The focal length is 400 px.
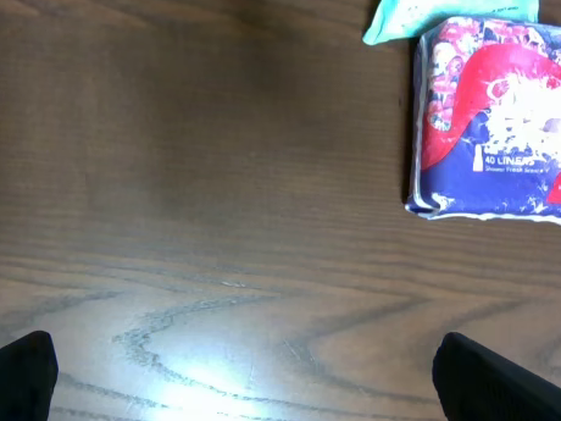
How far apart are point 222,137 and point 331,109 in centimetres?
8.1

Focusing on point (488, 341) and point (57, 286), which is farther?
point (488, 341)

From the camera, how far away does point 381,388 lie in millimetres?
293

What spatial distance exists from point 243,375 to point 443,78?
0.232 meters

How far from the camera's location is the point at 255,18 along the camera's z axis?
27.8 cm

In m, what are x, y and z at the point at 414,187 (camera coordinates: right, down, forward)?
(0.088, -0.015, 0.273)

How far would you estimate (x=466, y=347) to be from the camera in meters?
0.086

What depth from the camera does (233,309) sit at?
272 millimetres

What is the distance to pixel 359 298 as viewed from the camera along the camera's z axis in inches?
11.44

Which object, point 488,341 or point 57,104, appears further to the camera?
point 488,341

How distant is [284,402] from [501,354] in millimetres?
169

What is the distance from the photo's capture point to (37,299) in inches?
9.71

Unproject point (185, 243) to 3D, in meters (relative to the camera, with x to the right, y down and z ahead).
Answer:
(-0.065, 0.023, 0.267)

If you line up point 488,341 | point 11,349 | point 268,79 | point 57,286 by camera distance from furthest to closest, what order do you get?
point 488,341 → point 268,79 → point 57,286 → point 11,349

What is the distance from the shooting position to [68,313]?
0.250 m

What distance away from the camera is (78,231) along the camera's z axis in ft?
0.828

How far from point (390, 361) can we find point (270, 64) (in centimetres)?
23.1

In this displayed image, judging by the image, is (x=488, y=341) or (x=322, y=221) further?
(x=488, y=341)

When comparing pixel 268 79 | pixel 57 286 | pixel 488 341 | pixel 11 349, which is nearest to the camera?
pixel 11 349

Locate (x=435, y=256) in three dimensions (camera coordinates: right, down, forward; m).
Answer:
(0.114, 0.034, 0.303)

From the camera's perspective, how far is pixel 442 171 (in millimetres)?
251

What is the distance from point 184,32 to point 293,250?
0.169 metres
